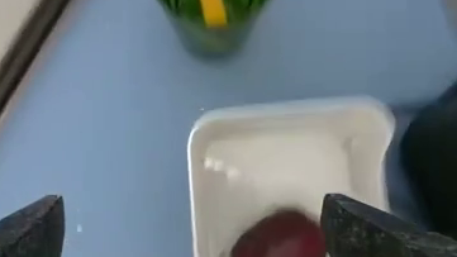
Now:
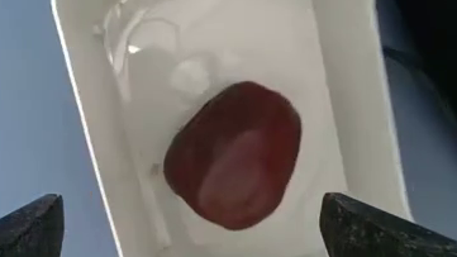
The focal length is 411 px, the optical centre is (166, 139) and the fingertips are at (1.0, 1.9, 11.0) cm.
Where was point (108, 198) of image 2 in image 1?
out of view
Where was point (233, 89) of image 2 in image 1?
[284, 211]
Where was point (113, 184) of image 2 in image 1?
[201, 256]
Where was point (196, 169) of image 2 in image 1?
out of view
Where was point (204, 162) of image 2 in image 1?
[260, 255]
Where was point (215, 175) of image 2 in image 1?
out of view
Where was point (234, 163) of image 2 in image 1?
out of view
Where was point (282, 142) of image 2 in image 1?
[313, 253]
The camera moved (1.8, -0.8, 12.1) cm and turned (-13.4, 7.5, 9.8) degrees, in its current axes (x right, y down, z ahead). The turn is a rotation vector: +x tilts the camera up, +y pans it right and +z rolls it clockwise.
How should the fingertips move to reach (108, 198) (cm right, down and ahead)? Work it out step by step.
In image 1: out of view, so can't triangulate
Depth by eye ≈ 17.1 cm
Right of the camera = (x - centre x) × depth / focal length = (108 - 166) × 17.1 / 411 = -2.4 cm
Down from the camera = (y - centre y) × depth / focal length = (198 - 139) × 17.1 / 411 = 2.5 cm
From the fingertips = (right, down, depth) - fingertips = (-2.4, 2.5, 17.1) - (1.0, 1.9, 11.0) = (-3.4, 0.6, 6.1) cm
Between the fingers? no
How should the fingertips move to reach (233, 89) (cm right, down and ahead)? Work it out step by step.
In image 1: (284, 211)
Lens distortion: small
With the camera's turn undone = (284, 211) rotated by (13.4, -7.5, -9.8) degrees = (229, 98)
Disparity in y = 98 - 89 = 9 px, too small to triangulate
Depth by eye ≈ 21.4 cm
Right of the camera = (x - centre x) × depth / focal length = (233 - 166) × 21.4 / 411 = 3.5 cm
Down from the camera = (y - centre y) × depth / focal length = (89 - 139) × 21.4 / 411 = -2.6 cm
From the fingertips = (right, down, depth) - fingertips = (3.5, -2.6, 21.4) - (1.0, 1.9, 11.0) = (2.5, -4.5, 10.4) cm
Between the fingers? no
